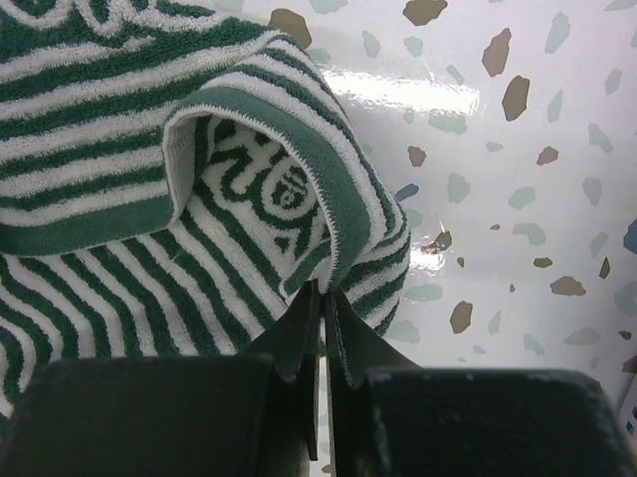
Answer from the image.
Quick one: depth of the surface at x=400, y=18?
a. 0.084 metres
b. 0.384 metres
c. 0.179 metres
d. 0.039 metres
c.
distance camera the surface at x=525, y=331
a. 0.409 metres
b. 0.229 metres
b.
what depth is the surface at x=73, y=84 at
a. 0.172 metres
b. 0.092 metres
c. 0.605 metres
d. 0.323 metres
a.
Tell me how far into the scene the surface at x=458, y=287 sits, measured from the camera.
a. 0.439 metres
b. 0.220 metres
c. 0.055 metres
d. 0.110 metres
b.
Judging from the image, how far is the surface at x=458, y=287 from the surface at x=73, y=84?
a. 0.452 metres
b. 0.215 metres
b.
